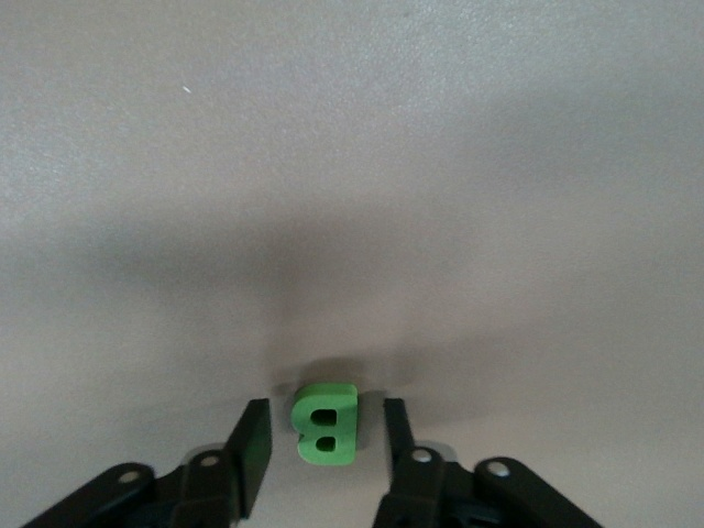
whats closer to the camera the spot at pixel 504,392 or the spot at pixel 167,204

The spot at pixel 167,204 is closest.

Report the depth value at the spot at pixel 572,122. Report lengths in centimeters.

Around 14.0 centimetres.

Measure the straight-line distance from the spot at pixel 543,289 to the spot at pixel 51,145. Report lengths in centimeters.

17.5 centimetres or so.

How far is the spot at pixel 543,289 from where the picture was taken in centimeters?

Close to 15.5 centimetres.

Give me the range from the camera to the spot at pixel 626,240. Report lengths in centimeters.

The camera is 15.2 centimetres from the spot at pixel 626,240.

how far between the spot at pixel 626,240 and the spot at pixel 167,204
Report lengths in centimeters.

Roughly 16.1 centimetres in a straight line.

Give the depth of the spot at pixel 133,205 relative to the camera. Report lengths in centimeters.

Somewhere near 14.2 centimetres.

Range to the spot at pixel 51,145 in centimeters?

Roughly 13.6 centimetres.

